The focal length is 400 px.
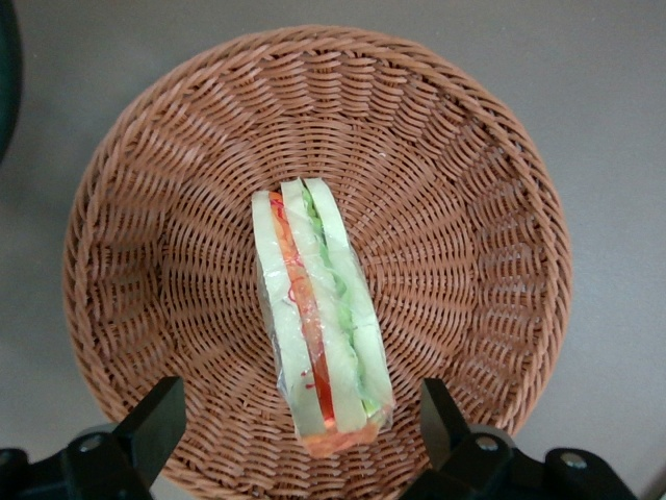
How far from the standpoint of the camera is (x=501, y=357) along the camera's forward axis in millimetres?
253

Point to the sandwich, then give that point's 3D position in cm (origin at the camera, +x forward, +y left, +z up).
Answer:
[321,318], at (18.9, 0.7, -2.9)

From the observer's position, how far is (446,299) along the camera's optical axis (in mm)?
273

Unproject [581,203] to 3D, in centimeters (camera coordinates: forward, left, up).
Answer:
(28.7, -17.5, 3.7)

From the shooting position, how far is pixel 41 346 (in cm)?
28.7

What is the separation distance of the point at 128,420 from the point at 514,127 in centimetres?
22.7

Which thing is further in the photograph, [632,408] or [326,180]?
[632,408]

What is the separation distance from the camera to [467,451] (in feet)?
0.336

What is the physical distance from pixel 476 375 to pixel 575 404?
0.099 meters

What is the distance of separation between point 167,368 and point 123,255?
79 millimetres

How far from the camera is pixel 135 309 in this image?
10.26 inches

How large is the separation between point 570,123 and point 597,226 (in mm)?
76

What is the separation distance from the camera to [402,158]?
26.6cm

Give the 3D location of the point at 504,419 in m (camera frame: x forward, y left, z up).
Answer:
(0.236, -0.099, -0.096)

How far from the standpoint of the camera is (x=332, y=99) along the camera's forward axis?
255mm

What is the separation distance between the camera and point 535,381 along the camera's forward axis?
0.777 feet

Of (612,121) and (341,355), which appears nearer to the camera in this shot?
(341,355)

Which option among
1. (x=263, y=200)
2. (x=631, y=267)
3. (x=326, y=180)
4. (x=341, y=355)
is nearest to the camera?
(x=341, y=355)
